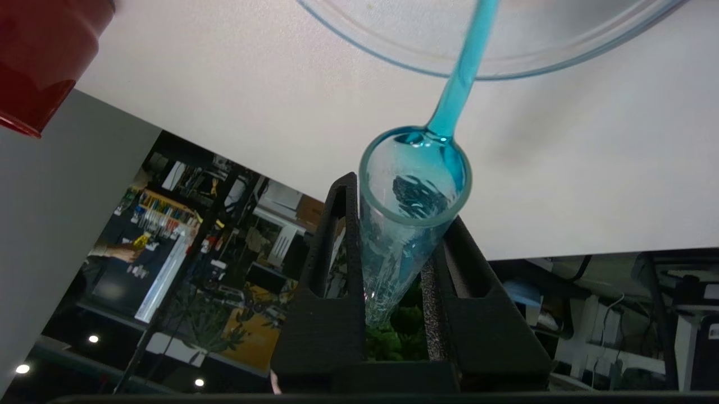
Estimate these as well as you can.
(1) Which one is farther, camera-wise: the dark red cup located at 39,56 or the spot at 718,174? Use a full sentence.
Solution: Of the dark red cup located at 39,56 and the spot at 718,174, the one sitting further away is the dark red cup located at 39,56.
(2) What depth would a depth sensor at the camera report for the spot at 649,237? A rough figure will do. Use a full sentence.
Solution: The z-distance from the camera to the spot at 649,237 is 0.21 metres.
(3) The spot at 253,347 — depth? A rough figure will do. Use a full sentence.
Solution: From the viewpoint of this photo, the spot at 253,347 is 2.83 metres away.
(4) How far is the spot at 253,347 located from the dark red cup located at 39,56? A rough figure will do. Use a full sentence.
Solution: Going straight from the spot at 253,347 to the dark red cup located at 39,56 covers 2.99 metres.
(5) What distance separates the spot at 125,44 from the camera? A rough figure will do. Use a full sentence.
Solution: Relative to the camera, the spot at 125,44 sits at a depth of 0.27 metres.
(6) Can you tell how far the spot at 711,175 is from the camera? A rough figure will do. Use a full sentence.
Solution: The spot at 711,175 lies at roughly 0.15 metres from the camera.
